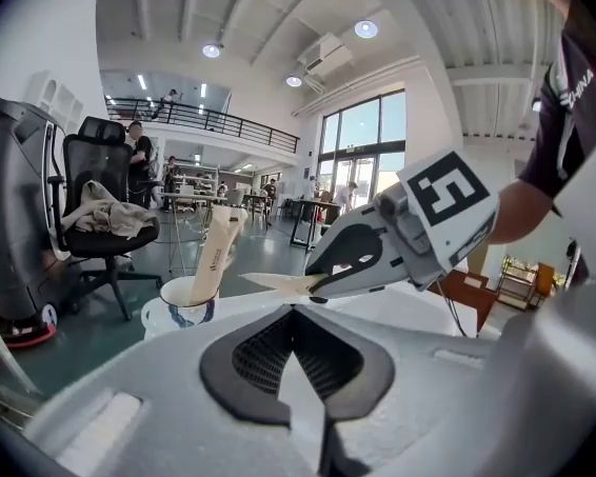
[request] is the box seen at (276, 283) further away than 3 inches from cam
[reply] yes
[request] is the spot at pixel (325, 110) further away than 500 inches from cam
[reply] no
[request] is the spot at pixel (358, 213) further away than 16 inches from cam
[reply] no
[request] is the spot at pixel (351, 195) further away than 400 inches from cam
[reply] no
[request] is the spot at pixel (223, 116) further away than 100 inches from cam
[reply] yes
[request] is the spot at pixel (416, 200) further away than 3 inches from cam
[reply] yes
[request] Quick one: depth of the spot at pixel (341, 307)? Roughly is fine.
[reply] ~14 inches
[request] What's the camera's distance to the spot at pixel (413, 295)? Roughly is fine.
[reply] ~17 inches
